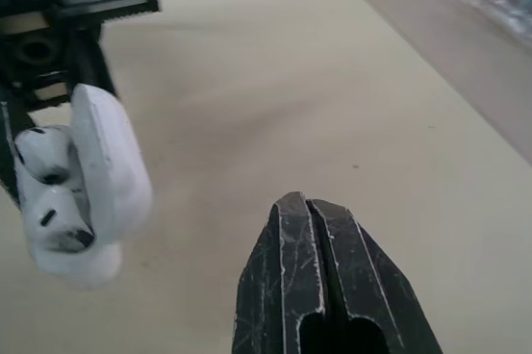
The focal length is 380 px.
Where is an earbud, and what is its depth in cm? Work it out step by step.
Pixel: (43, 148)
Endpoints: (43, 128), (43, 183)
Span in the image = 183 - 128 = 55 px
Physical span: about 1.6 cm
Depth = focal length * physical span / span in the image = 380 * 1.6 / 55 = 11.1 cm
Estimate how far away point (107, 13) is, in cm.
14.7
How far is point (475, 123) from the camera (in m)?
0.282
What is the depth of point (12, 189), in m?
0.114
